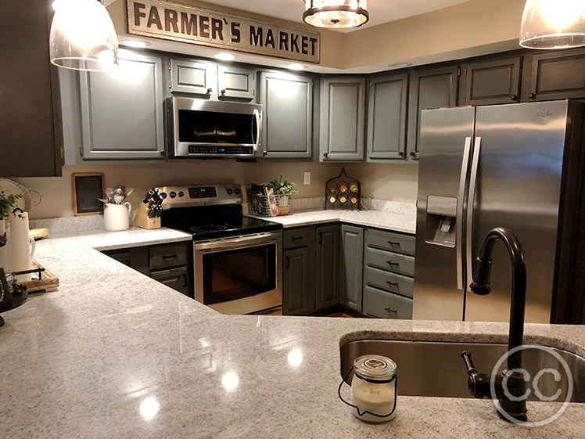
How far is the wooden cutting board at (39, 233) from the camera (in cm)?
300.4
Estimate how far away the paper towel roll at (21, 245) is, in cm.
195.8
